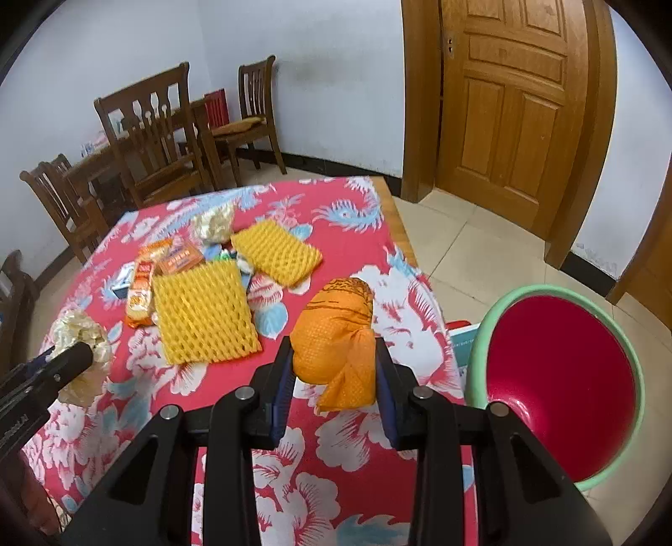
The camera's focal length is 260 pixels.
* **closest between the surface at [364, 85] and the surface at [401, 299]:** the surface at [401, 299]
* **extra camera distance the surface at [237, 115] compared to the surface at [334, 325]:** 167.1 cm
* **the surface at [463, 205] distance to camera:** 134.3 cm
